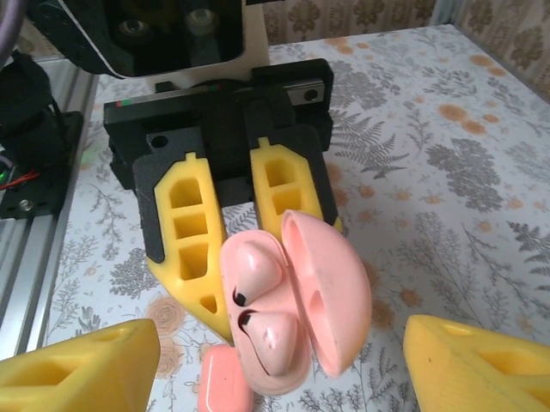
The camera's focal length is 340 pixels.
Please state which is smaller in reality, the seated earbud seen at <260, 272> or the lid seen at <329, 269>.
The seated earbud.

So if the charging case seen at <323, 289> were to go to where the seated earbud seen at <260, 272> is, what's that move in the camera's left/right, up/down and forward/back?
Left 1.6 centimetres, then up 0.2 centimetres, then forward 1.0 centimetres.

Relative to where the pale pink earbud seen at <271, 332> is in the frame, is the lid up or down?
Up.

